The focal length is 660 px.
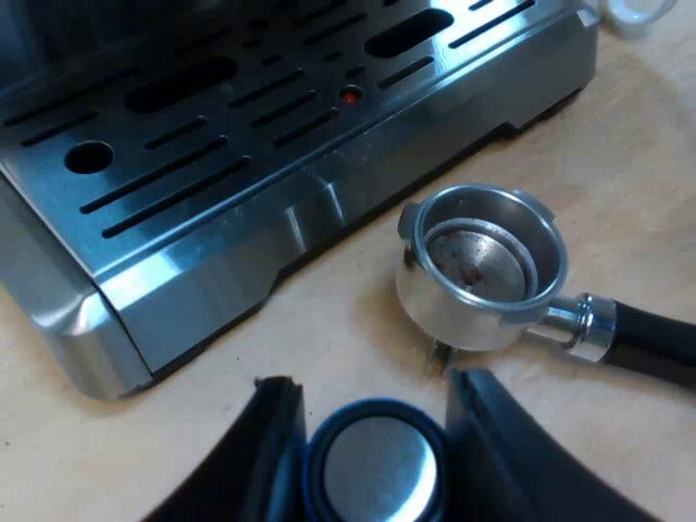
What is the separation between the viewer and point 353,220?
11.69 inches

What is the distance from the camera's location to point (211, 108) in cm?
29.0

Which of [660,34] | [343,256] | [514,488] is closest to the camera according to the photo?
[514,488]

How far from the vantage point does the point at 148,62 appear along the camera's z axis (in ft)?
1.01

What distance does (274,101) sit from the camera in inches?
11.64

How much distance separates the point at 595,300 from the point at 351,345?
102 mm

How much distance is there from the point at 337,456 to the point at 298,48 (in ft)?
0.85

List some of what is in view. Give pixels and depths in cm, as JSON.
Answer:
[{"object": "machine", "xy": [218, 261], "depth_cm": 25.2}, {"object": "blue tamper", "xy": [374, 468], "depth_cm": 10.3}, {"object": "worktop", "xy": [359, 348], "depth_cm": 28.8}, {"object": "holder", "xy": [485, 266], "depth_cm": 26.3}]

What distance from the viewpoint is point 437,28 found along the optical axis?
34.8cm

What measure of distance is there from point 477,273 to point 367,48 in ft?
0.46

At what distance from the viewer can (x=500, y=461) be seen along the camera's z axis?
0.287 ft

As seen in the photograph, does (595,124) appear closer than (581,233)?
No

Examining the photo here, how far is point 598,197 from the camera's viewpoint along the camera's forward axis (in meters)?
0.35

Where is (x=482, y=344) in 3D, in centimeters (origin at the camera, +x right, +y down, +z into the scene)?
(4.7, 2.5, 24.5)

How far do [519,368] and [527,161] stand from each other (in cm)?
13.2

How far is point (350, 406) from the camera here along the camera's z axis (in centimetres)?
10.8

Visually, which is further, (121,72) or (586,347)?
(121,72)

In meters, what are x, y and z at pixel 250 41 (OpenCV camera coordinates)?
(-0.051, -0.114, 0.321)
